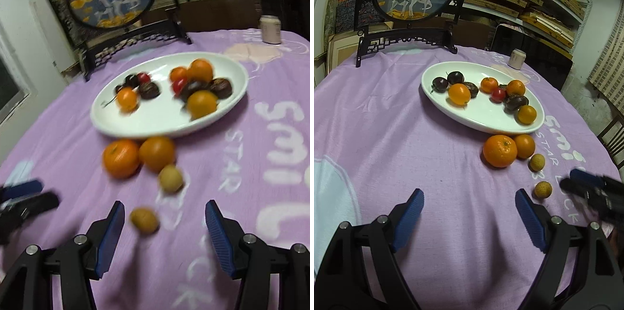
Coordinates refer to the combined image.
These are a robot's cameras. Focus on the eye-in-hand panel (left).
Work out how far the drink can at column 270, row 30 is from the camera's viewpoint. [cm]

Around 33.8 centimetres.

The oranges at column 157, row 153 or the white plate at column 144, row 120, which one's closer?

The closer one is the oranges.

Find which of the spot at column 69, row 101 and the spot at column 150, row 199 lies farther from the camera.

The spot at column 69, row 101 is deeper.

Depth reading at the spot at column 17, row 108, in cm?

The depth is 102.3 centimetres.

the depth at the spot at column 264, row 165, in cm?

I'd estimate 15.5 centimetres.

The spot at column 34, row 191 or the spot at column 196, row 29, which one's closer?

It's the spot at column 34, row 191.

distance from camera to the spot at column 254, row 136, in cm?

18.2 centimetres.

What's the length of the vector from the drink can at column 270, row 30 to the oranges at column 157, row 153, in cm?

Looks like 50.9 centimetres.

